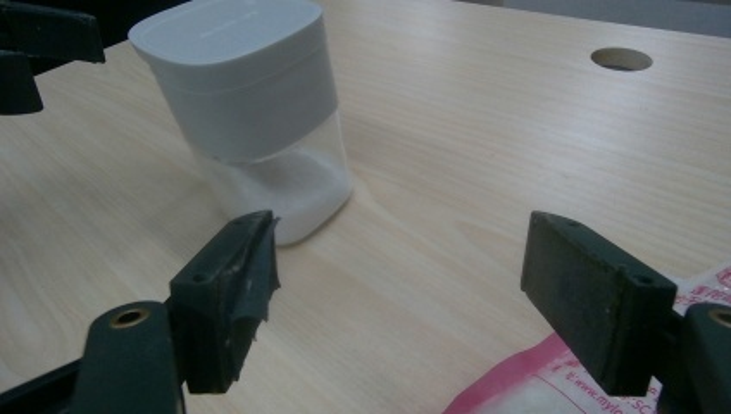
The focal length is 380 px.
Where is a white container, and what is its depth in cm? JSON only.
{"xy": [235, 52], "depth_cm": 15.0}
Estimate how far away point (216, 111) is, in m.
0.159
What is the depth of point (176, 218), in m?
0.253
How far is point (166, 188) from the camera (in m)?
0.276
